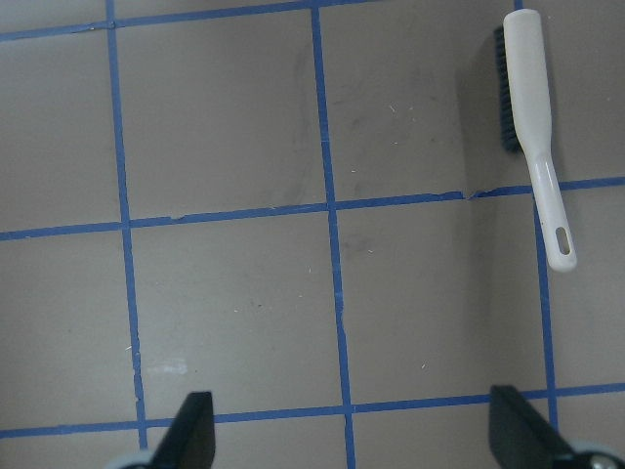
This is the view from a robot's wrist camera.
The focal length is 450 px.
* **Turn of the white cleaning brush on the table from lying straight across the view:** 83 deg
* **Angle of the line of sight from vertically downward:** 2 deg
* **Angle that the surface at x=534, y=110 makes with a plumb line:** 86 deg
